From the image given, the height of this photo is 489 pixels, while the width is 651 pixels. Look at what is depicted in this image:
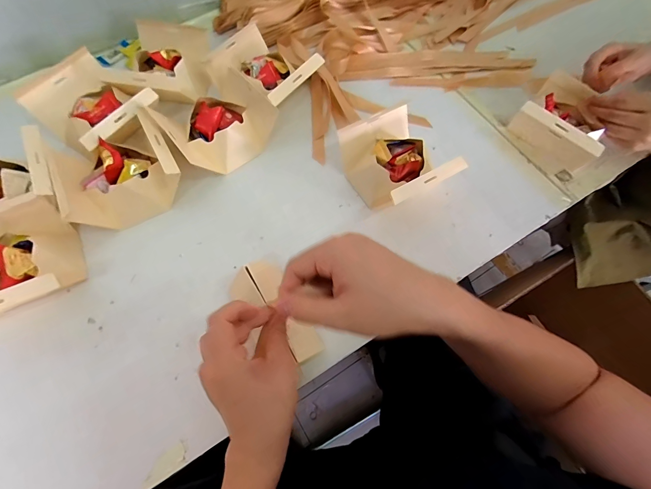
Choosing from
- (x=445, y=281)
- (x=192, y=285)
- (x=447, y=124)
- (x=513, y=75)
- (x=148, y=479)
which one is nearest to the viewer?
(x=445, y=281)

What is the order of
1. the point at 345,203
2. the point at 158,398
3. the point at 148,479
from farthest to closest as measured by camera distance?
the point at 345,203 > the point at 158,398 > the point at 148,479

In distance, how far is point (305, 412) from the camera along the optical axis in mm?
1019

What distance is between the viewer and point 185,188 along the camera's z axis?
49.1 centimetres

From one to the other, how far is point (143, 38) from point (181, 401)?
1.928 feet

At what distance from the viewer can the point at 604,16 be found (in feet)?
1.931

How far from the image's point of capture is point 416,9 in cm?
65.4

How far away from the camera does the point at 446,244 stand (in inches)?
19.18

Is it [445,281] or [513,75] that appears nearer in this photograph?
[445,281]

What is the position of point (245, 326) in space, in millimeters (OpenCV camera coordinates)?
(-78, 80, 314)

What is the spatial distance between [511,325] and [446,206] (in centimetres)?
23.5

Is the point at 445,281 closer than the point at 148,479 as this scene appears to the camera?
Yes

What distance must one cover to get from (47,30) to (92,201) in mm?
367

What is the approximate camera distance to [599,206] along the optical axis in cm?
67.8

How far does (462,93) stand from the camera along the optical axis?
583 millimetres

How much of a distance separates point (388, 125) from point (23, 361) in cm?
56.9

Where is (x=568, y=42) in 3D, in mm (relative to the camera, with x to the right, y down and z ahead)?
(502, -417, 671)

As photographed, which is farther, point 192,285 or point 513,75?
point 513,75

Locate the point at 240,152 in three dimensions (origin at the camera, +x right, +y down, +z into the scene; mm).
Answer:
(-131, -142, 500)

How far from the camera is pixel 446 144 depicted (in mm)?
550

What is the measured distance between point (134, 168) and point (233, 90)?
19.6 centimetres

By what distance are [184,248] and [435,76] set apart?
20.98 inches

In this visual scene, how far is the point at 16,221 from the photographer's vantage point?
417 millimetres
